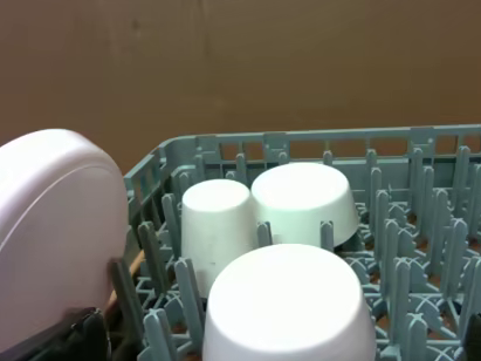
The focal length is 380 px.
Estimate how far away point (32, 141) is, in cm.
18.9
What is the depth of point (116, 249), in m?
0.290
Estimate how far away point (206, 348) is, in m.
0.234
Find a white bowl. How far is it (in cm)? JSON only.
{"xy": [302, 192], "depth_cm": 35.9}
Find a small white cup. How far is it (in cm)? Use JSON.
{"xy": [218, 220], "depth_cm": 29.9}
